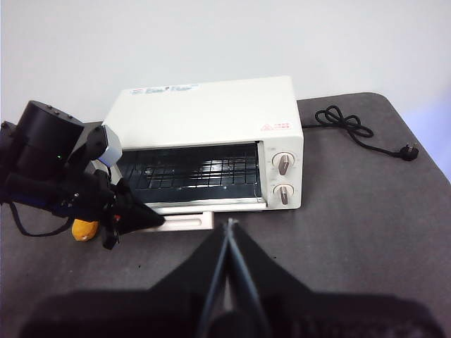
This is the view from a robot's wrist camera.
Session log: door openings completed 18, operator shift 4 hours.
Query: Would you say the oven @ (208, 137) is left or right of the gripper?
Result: left
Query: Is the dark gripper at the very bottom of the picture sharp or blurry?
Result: Blurry and out of focus.
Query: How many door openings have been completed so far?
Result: 18 door openings
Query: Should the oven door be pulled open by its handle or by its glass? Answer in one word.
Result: Handle
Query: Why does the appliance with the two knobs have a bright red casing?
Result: It doesn't; its casing is white.
